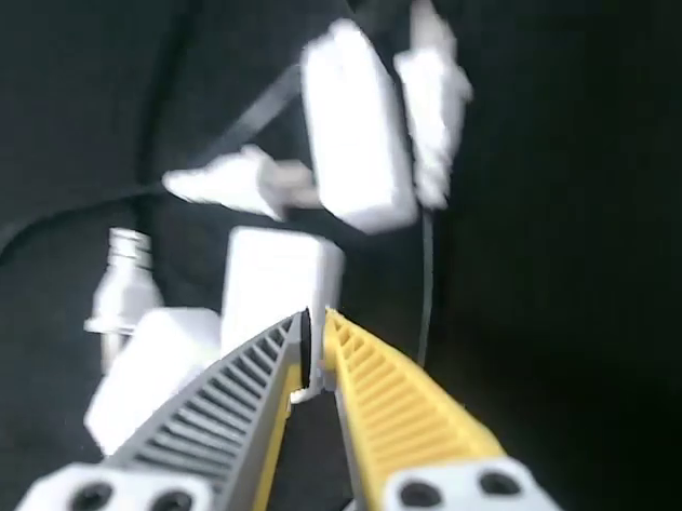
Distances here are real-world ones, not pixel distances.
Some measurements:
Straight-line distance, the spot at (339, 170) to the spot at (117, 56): 13 cm.
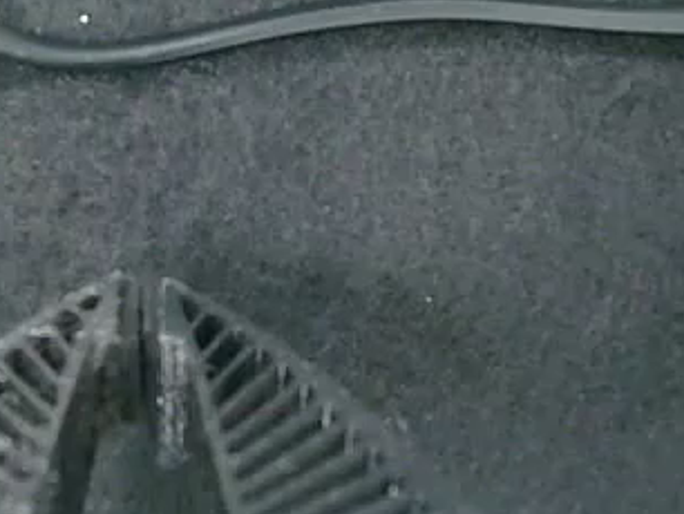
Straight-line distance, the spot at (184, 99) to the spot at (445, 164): 4 cm.
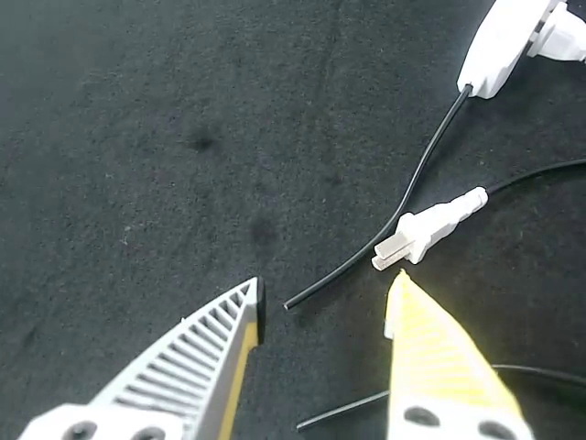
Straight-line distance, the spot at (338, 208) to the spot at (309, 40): 11 cm.
